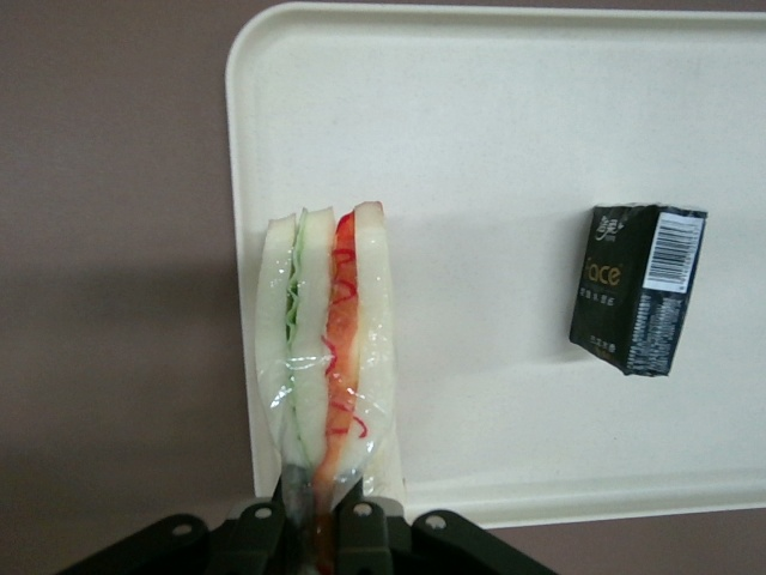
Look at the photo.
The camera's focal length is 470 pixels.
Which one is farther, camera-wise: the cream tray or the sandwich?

cream tray

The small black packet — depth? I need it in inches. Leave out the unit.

8.4

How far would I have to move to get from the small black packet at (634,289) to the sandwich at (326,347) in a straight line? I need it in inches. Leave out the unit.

6.1

